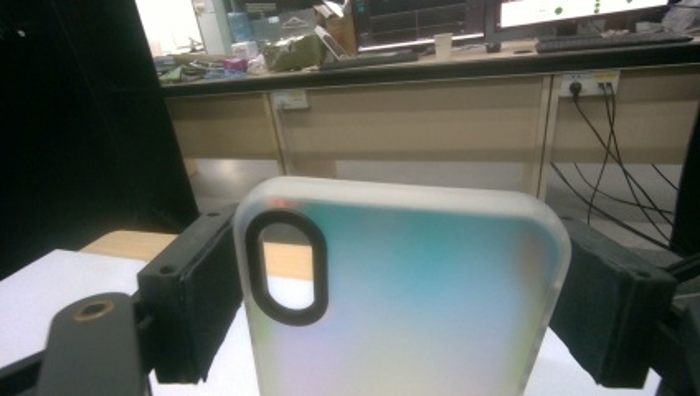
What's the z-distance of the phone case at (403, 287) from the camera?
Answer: about 8 centimetres
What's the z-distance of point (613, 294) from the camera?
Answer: about 7 centimetres
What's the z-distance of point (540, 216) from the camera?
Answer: about 7 centimetres
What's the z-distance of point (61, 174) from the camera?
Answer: about 125 centimetres
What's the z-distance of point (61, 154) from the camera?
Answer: about 126 centimetres
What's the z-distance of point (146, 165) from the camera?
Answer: about 141 centimetres
